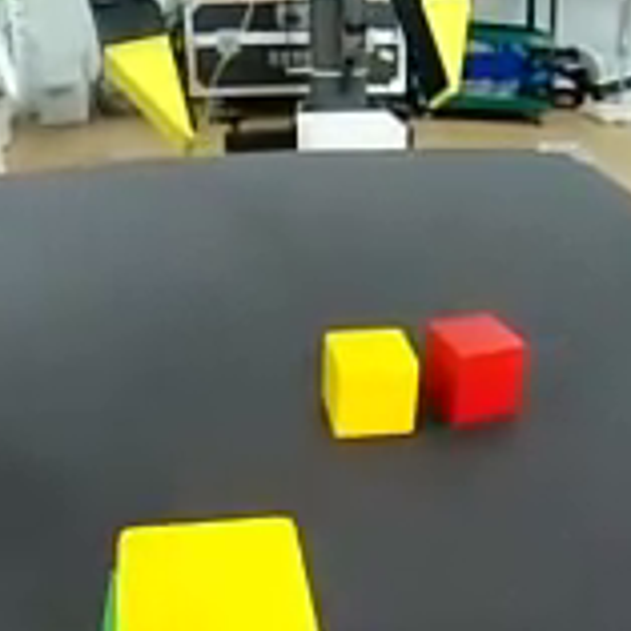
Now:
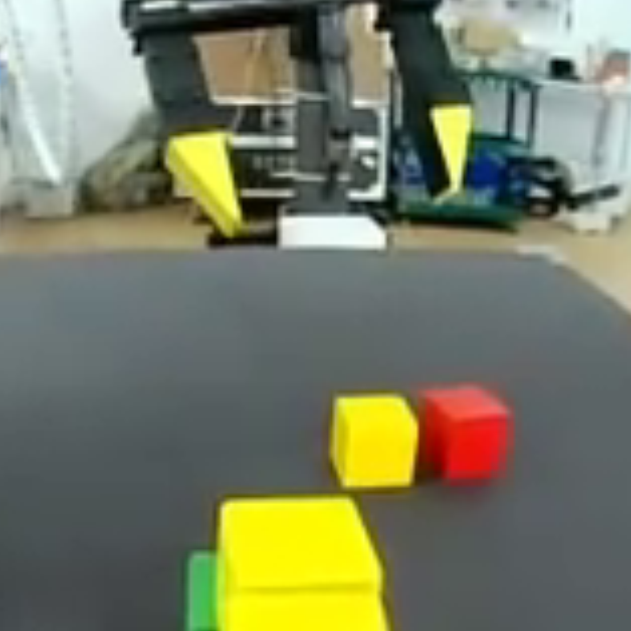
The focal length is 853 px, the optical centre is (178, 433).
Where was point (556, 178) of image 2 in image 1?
[580, 69]
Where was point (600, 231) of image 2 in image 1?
[626, 122]
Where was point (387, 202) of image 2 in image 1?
[408, 96]
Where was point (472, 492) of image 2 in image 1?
[481, 437]
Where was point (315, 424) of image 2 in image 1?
[306, 363]
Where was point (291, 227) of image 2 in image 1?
[308, 125]
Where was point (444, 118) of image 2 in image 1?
[436, 7]
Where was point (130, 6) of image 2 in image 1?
out of view
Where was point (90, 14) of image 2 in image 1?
out of view
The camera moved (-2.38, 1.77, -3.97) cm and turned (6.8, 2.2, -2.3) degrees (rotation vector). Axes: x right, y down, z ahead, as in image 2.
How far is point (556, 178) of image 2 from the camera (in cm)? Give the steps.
Match in image 1: (580, 69)
Lens distortion: too large to triangulate
Depth by eye: about 401.6 cm
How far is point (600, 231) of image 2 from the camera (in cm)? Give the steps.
Match in image 1: (626, 122)
Lens distortion: too large to triangulate
Depth by eye: about 388.4 cm
